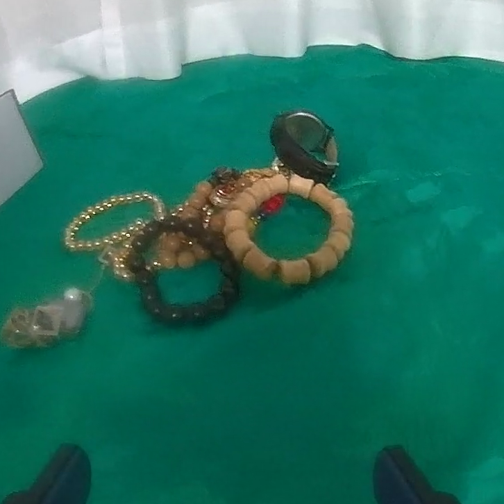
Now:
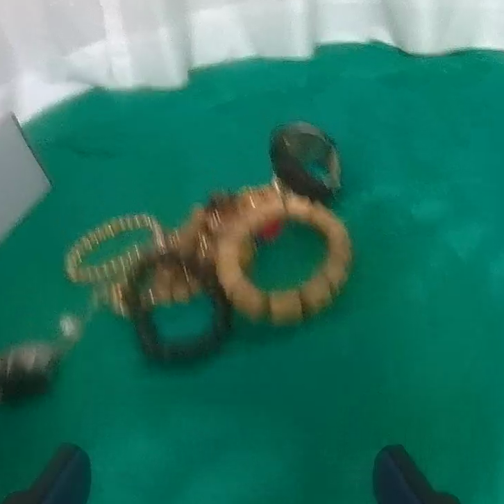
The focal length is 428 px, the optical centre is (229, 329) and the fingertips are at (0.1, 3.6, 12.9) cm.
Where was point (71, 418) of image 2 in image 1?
[74, 380]
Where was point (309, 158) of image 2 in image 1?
[309, 143]
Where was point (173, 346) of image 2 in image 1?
[179, 308]
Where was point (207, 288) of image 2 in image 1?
[213, 255]
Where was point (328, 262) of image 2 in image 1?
[332, 232]
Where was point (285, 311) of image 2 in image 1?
[295, 273]
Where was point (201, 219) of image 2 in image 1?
[206, 194]
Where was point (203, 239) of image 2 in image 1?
[207, 212]
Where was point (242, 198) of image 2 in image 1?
[245, 175]
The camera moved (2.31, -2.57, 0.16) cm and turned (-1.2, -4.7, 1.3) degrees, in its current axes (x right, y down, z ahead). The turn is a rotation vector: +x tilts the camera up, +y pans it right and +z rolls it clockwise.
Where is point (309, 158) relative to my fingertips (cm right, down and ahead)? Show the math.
In image 1: (309, 143)
Lens distortion: noticeable, but triangulation still works here
With the camera's turn undone = (309, 143) rotated by (1.2, 4.7, -1.3) degrees = (342, 126)
Shift in x = 342 - 309 = 33 px
Pixels from centre = 342 - 229 = 113 px
Depth = (focal length · move right - pixels from centre · move ahead) / shift = (428 · 2.31 - 113 · 0.16) / 33 = (988.68 - 18.08) / 33 = 970.6 / 33 = 29.4 cm
Right of the camera ≈ 5.9 cm
Down from the camera ≈ -12.6 cm
Offset = (right, down, depth) - fingertips = (5.9, -12.6, 29.4) - (0.1, 3.6, 12.9) = (5.8, -16.2, 16.5) cm
Between the fingers? no
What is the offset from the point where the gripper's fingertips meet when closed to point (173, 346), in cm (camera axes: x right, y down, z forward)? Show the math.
In image 1: (179, 308)
Lens distortion: small
With the camera's turn undone = (179, 308) rotated by (1.2, 4.7, -1.3) degrees = (214, 300)
Shift in y = 300 - 346 = -46 px
Pixels from centre = 300 - 329 = -29 px
Depth = (focal length · move down - pixels from centre · move ahead) / shift = (428 · (-2.57) - (-29) · 0.16) / (-46) = (-1099.96 - (-4.64)) / (-46) = -1095.32 / (-46) = 23.8 cm
Right of the camera = (x - centre x) · depth / focal length = (173 - 229) · 23.8 / 428 = -3.1 cm
Down from the camera = (y - centre y) · depth / focal length = (346 - 329) · 23.8 / 428 = 0.9 cm
Offset = (right, down, depth) - fingertips = (-3.1, 0.9, 23.8) - (0.1, 3.6, 12.9) = (-3.2, -2.7, 10.9) cm
Between the fingers? no
